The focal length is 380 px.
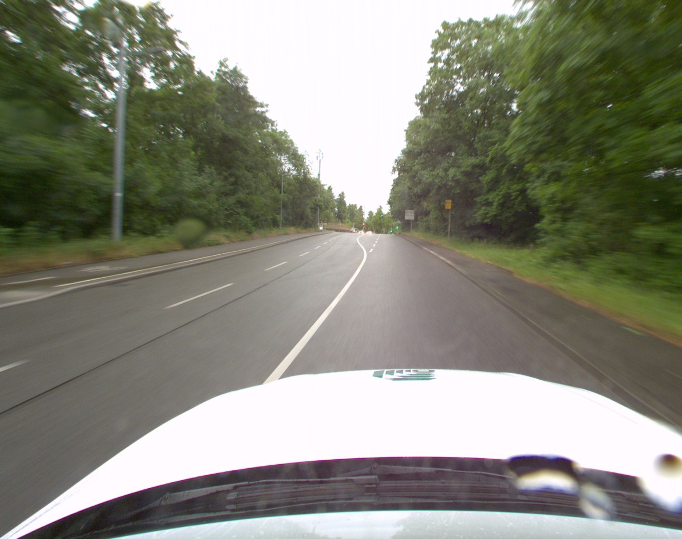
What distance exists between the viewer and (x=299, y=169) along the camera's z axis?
6128 cm

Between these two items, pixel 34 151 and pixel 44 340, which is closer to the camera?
pixel 44 340

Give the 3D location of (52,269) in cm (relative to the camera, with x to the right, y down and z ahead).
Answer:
(-877, -11, 1346)

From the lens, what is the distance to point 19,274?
12338 millimetres

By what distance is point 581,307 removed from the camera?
19.9ft

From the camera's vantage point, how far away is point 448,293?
27.1ft

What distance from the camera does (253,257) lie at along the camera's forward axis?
19.1m

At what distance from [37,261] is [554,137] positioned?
15.4 meters

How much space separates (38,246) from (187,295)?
8556 millimetres

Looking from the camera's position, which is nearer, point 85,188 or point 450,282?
point 450,282

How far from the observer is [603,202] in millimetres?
8109

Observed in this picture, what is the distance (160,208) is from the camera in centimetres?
2316

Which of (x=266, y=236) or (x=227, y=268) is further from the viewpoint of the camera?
(x=266, y=236)

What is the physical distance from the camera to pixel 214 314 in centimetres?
718

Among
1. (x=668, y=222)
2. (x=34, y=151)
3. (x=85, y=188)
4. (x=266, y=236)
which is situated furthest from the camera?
(x=266, y=236)

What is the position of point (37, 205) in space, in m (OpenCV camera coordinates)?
(-10.57, -2.35, 15.22)

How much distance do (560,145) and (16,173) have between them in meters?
15.0

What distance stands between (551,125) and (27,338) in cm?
1078

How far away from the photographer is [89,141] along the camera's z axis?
15.4 metres

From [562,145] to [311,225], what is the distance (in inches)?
2814

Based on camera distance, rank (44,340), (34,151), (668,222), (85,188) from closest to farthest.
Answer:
(44,340), (668,222), (34,151), (85,188)

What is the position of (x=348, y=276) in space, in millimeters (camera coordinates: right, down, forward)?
(312, 186, 11414)

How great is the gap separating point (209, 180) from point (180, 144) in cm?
577
